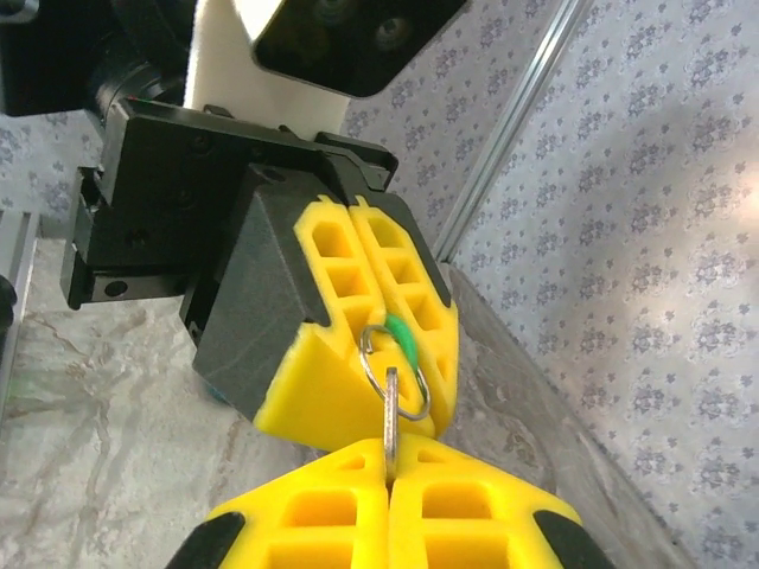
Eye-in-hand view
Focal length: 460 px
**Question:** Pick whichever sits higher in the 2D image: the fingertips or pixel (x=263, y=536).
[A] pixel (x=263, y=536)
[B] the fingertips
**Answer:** [B] the fingertips

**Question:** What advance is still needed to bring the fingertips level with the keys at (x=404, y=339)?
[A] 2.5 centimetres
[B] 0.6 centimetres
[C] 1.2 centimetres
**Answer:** [A] 2.5 centimetres

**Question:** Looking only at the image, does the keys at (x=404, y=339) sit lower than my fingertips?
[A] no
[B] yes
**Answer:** [A] no

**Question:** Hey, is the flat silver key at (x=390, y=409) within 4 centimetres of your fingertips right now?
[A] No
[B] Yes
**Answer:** [B] Yes

